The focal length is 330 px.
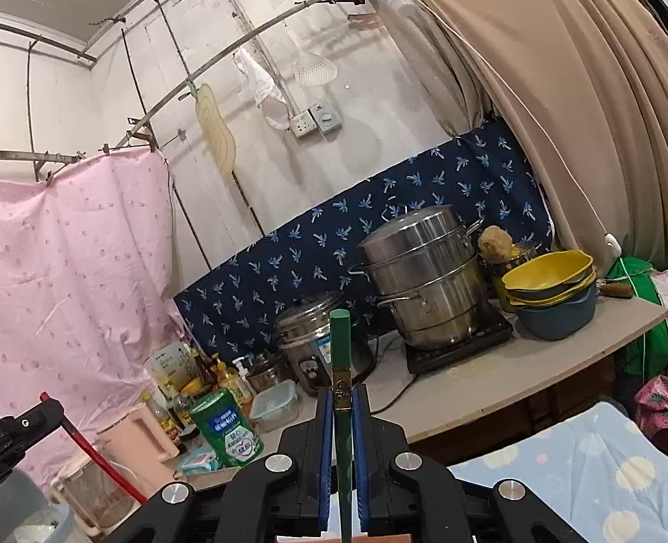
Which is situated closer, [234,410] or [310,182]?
[234,410]

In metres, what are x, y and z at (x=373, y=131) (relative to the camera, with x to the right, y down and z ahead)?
(0.146, -0.534, 1.187)

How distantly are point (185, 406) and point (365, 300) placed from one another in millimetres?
723

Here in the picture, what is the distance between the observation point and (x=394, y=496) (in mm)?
64

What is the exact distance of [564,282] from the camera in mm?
564

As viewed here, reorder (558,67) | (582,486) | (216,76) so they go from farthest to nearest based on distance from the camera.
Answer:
(216,76) → (558,67) → (582,486)

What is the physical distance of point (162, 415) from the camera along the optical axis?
3.217 feet

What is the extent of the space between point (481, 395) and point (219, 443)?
2.027ft

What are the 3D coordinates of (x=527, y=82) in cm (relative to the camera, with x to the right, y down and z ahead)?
(58.9, -61.5, 79.4)

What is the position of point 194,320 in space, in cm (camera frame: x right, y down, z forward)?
(-58.5, 19.1, 130.5)

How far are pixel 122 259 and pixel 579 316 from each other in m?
1.40

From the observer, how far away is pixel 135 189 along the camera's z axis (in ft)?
3.81

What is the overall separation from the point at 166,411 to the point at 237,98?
1.25 metres

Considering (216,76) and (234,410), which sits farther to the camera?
(216,76)

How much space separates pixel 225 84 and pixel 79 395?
1.29 metres

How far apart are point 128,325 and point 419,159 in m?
1.16

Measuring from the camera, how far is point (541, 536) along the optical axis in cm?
4.4

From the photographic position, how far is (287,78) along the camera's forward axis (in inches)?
47.19

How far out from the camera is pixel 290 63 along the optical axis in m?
1.19

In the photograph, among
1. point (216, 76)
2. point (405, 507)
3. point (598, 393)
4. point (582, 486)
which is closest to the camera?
point (405, 507)

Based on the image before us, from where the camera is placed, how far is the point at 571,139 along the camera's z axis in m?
0.79

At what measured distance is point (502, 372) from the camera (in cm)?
62.3

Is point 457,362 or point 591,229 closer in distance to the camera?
point 457,362
